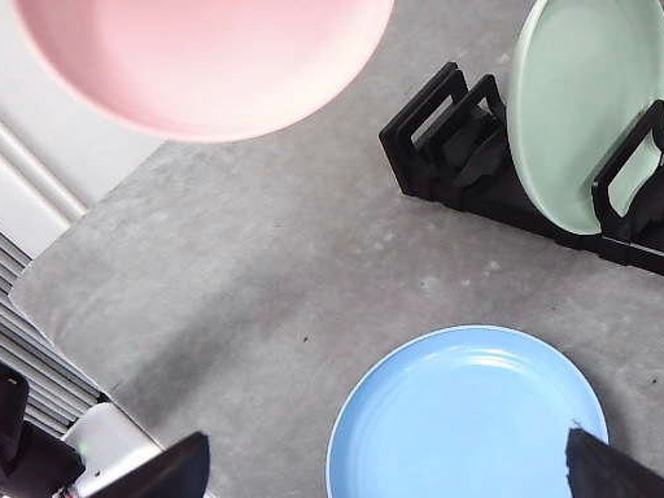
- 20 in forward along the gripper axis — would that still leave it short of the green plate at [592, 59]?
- nope
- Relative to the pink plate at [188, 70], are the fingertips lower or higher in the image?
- lower
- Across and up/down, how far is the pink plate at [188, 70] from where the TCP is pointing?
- 4.6 in to the left, 3.1 in up
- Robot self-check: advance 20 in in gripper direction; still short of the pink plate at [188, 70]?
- nope
